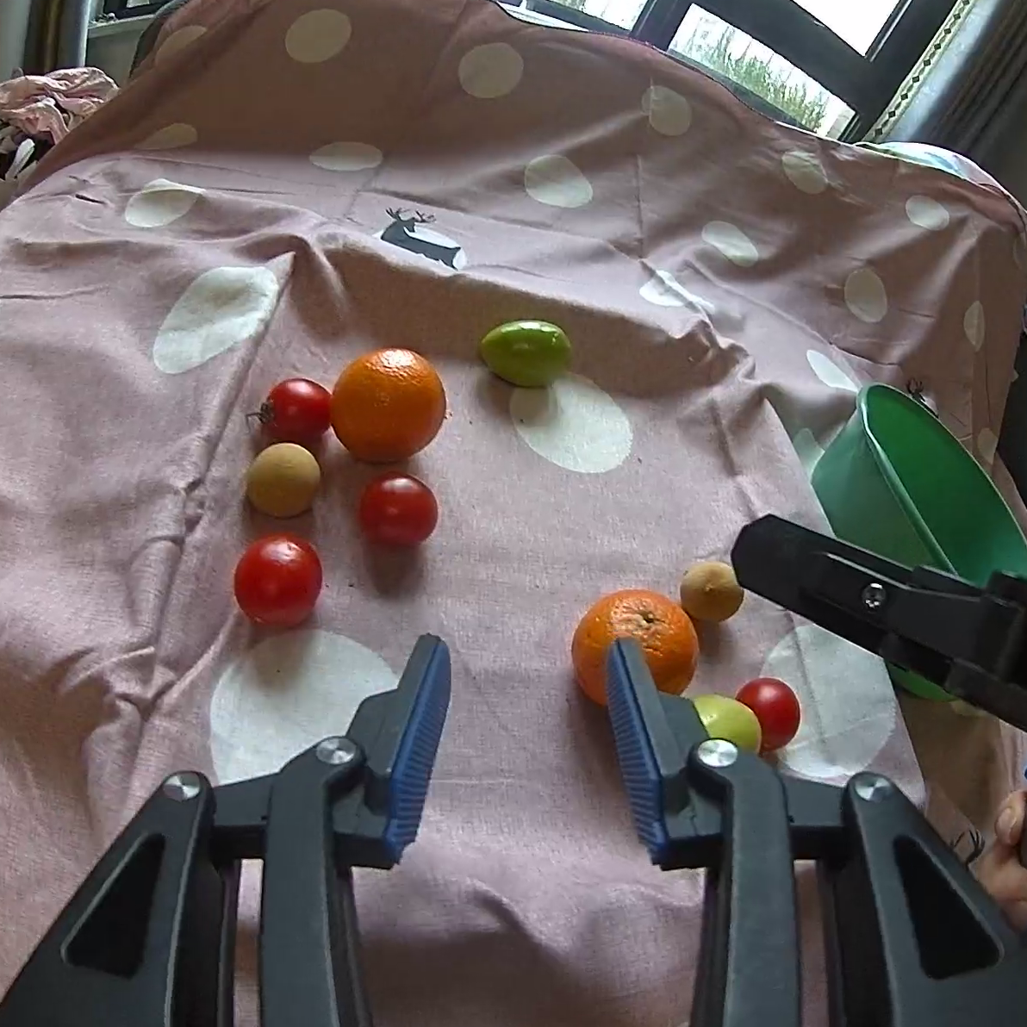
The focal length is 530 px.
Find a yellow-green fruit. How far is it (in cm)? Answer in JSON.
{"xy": [283, 475], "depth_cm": 16.9}
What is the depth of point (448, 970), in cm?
9.0
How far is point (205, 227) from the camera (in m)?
0.252
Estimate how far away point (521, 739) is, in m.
0.164
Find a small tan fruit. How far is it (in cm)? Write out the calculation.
Location: (709, 592)
Endpoints: (712, 561), (712, 621)
Size in the image = 621 − 561 = 60 px
Real size ≈ 2.5 cm
Depth = focal length × real size ÷ size in the image = 530 × 2.5 ÷ 60 = 22.1 cm
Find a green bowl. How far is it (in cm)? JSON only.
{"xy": [901, 490], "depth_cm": 19.5}
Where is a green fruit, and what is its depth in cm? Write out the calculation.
Location: (527, 354)
Endpoints: (481, 354), (570, 354)
Size in the image = 570 − 481 = 89 px
Real size ≈ 4.6 cm
Depth = focal length × real size ÷ size in the image = 530 × 4.6 ÷ 89 = 27.4 cm
